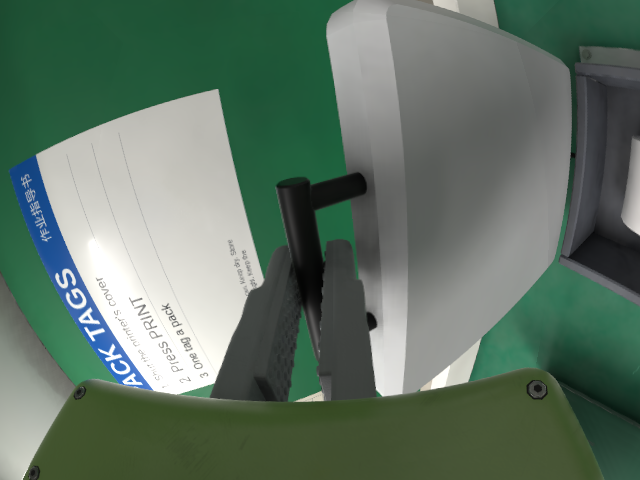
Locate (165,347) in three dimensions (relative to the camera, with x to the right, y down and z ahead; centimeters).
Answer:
(-16.4, 11.4, 26.5)

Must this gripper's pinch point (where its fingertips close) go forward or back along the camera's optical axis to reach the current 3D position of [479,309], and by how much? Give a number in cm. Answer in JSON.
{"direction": "forward", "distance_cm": 2.4}

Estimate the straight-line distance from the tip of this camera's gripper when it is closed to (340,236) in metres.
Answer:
0.158

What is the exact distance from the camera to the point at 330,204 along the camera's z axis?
10.4 cm

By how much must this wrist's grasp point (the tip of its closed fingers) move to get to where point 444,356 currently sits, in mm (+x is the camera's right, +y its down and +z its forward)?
(82, 72, 20)

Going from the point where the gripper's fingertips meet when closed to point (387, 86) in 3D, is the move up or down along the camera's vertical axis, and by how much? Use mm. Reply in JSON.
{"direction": "up", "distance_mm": 55}

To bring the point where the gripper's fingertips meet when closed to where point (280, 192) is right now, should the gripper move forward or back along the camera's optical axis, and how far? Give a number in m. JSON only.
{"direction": "back", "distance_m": 0.051}

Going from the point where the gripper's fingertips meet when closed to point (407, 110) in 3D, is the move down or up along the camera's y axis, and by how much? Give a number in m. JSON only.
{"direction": "up", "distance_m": 0.048}

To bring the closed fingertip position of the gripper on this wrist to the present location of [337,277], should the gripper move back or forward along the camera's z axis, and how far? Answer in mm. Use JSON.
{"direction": "back", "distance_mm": 48}

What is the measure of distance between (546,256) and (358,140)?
9.88 inches

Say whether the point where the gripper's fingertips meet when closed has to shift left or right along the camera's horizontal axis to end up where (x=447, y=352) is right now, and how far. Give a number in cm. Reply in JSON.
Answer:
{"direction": "right", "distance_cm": 8.4}

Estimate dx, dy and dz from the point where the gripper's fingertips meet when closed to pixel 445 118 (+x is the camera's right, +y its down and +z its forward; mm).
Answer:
(51, -51, -45)

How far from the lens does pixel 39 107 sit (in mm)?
143

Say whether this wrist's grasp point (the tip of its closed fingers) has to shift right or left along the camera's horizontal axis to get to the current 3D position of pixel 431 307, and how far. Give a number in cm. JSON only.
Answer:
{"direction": "right", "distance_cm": 5.7}

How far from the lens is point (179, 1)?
0.534 ft

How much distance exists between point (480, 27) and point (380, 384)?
20.2cm

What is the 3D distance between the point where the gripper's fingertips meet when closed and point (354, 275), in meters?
0.045

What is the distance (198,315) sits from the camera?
0.269 metres

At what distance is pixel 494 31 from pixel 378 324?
16.5 centimetres

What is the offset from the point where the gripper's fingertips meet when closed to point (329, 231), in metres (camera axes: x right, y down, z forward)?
(0.011, -0.012, 0.149)
